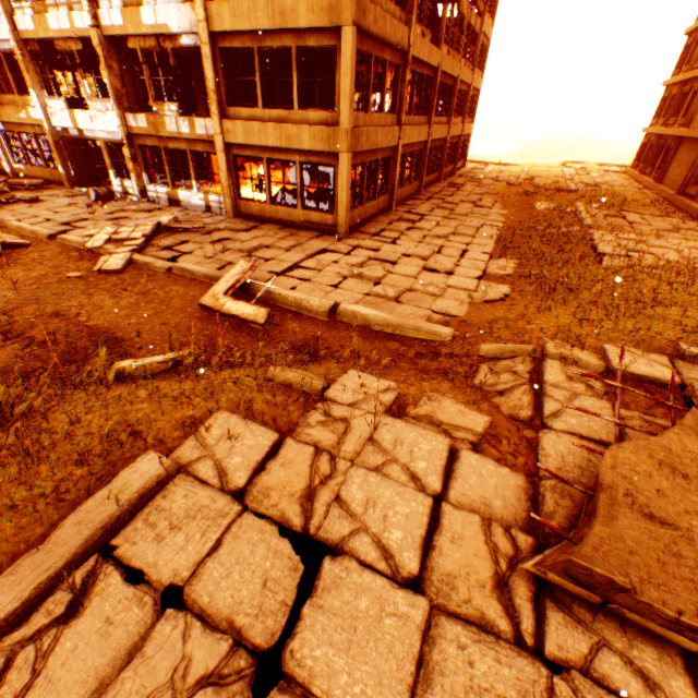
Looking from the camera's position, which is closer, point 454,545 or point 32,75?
point 454,545

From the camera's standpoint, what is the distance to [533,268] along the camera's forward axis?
35.8ft

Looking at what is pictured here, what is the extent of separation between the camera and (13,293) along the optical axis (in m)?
7.66

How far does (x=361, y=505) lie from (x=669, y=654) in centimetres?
230

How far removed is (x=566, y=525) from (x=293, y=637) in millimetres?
2444

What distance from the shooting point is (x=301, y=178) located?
1229 centimetres

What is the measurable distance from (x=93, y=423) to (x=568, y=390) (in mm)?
5856

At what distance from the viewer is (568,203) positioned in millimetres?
18562

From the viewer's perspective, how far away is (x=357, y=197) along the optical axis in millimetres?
15531

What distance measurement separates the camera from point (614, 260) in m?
10.9

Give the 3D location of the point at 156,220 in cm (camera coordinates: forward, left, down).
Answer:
(1334, 736, -490)

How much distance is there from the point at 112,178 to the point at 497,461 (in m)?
19.8

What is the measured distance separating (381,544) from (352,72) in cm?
1194

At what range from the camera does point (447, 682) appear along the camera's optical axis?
7.30 feet

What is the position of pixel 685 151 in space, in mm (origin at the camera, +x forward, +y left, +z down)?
(20844, -20095, -11822)

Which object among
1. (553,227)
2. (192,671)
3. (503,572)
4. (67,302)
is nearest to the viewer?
(192,671)

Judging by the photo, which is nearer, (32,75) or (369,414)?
(369,414)

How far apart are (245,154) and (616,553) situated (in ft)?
47.4

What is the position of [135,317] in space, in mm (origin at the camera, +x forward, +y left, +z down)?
(7340, 4484, -654)

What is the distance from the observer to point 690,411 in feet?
12.0

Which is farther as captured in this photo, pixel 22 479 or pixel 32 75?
pixel 32 75

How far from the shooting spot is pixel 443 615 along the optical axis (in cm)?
253

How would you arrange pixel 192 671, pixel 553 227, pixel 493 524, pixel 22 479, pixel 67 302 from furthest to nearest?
pixel 553 227
pixel 67 302
pixel 22 479
pixel 493 524
pixel 192 671
